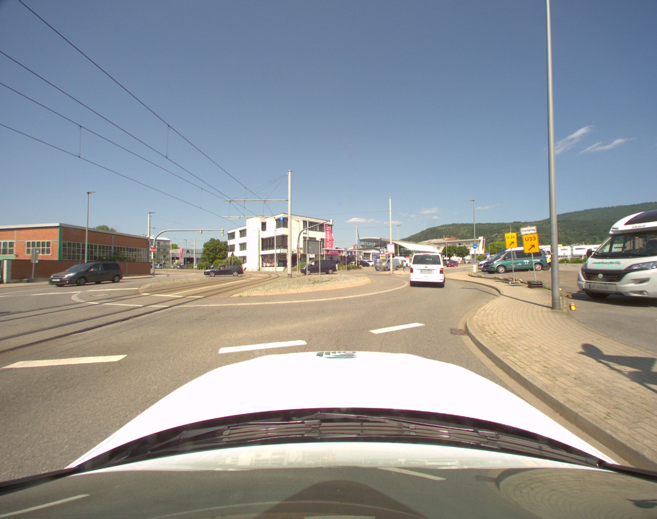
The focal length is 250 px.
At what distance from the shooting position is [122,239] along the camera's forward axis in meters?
33.4

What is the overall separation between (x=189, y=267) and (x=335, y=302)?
8057cm

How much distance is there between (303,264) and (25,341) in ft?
131

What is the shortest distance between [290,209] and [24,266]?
76.2 ft

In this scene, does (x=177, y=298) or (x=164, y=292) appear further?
(x=164, y=292)

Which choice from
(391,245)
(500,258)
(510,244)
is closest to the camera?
(510,244)

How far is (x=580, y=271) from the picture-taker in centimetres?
777

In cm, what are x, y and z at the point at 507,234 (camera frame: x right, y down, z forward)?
(1040, -141, 1464)

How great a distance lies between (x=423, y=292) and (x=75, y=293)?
18.6 m

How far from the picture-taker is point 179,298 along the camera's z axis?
11.0m

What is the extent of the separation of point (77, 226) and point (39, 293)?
18795 millimetres

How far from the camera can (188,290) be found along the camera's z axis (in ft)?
46.2

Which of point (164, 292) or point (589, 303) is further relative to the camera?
point (164, 292)

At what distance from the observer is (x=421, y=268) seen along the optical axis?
13.9 metres

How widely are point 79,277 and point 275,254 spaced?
28.3 m

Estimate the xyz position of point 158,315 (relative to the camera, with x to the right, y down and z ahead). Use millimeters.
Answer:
(-5105, 1658, 7177)

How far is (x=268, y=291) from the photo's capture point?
38.1 feet

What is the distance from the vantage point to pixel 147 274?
35338mm

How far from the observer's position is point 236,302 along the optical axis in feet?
30.8

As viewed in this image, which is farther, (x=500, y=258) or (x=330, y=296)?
(x=500, y=258)

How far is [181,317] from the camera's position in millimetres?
6767

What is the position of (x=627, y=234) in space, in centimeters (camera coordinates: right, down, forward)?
(922, -72, 769)

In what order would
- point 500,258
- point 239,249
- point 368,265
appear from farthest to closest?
point 239,249 → point 368,265 → point 500,258
